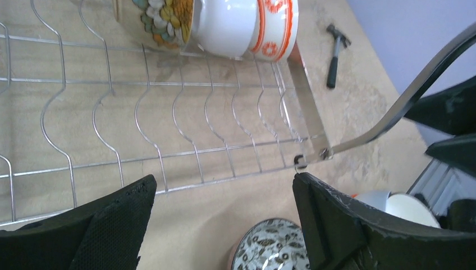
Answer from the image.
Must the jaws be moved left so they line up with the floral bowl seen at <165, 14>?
yes
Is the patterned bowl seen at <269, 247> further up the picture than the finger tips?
No.
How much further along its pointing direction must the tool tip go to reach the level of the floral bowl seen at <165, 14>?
I'd say 14.4 centimeters.
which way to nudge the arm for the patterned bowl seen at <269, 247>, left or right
That's right.
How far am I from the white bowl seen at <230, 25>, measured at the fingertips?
Around 17.8 centimeters to the white bowl seen at <230, 25>.
